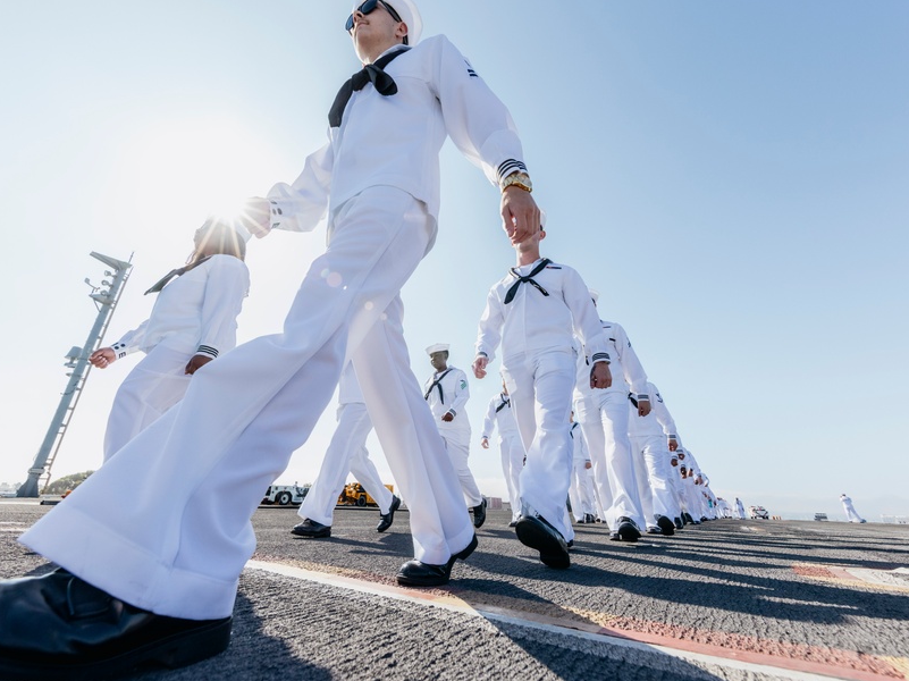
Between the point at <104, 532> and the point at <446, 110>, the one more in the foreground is the point at <104, 532>.
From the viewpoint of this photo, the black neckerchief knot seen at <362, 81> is 118.9 cm away.
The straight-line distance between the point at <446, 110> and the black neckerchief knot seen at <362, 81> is 17.9 cm.
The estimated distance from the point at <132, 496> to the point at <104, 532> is 4.6 cm.
